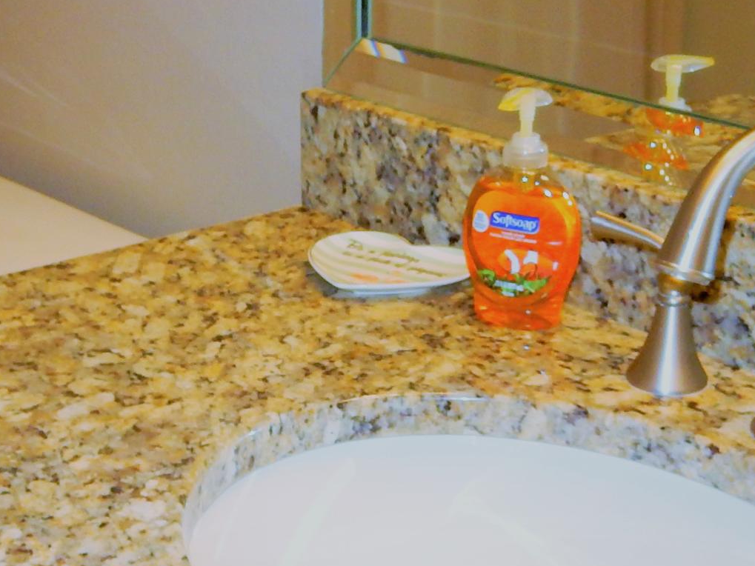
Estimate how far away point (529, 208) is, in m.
1.12
